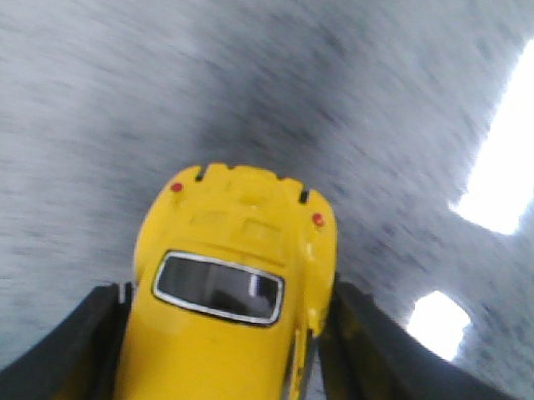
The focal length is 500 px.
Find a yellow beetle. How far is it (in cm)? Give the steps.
Pixel: (235, 254)
Edge pixels: (131, 311), (314, 337)
Size in pixels = √((314 − 131)² + (337 − 311)²) = 185 px
Actual size ≈ 3.9 cm
Distance = focal length × actual size / size in pixels = 500 × 3.9 / 185 = 10.5 cm
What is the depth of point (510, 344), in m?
0.15
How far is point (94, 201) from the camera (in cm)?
18.9
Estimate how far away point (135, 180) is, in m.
0.18
